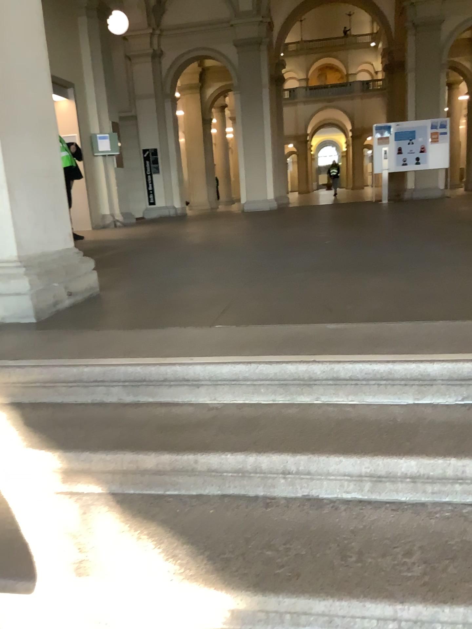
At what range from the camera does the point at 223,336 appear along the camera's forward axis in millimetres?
1897

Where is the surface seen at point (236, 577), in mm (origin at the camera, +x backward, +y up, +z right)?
(-1155, -594, 2)

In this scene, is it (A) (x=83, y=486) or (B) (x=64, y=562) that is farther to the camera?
(A) (x=83, y=486)

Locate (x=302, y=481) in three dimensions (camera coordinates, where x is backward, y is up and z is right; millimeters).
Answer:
(-1381, -458, 178)

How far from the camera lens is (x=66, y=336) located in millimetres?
2064

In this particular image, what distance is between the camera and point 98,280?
3406 millimetres

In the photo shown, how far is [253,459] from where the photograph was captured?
1.37 metres

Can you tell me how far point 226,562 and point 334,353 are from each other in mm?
705

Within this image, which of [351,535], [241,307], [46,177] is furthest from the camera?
[46,177]

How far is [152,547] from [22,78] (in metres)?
2.19

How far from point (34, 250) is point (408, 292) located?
5.85ft

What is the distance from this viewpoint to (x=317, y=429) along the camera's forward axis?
1.48m

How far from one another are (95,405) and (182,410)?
1.01 ft

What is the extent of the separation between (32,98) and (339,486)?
2251 mm

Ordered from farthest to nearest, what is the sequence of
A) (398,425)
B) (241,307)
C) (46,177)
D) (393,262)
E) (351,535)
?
(393,262) → (46,177) → (241,307) → (398,425) → (351,535)

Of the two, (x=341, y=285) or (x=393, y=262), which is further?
(x=393, y=262)

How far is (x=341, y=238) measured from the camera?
469cm

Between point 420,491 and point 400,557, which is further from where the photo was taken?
point 420,491

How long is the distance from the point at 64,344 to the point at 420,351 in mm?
1258

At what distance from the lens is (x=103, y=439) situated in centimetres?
151

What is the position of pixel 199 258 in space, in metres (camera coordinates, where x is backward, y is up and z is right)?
(-4.09, 0.39, -0.28)

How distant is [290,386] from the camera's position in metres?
1.65

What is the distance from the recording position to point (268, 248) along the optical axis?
4352 millimetres
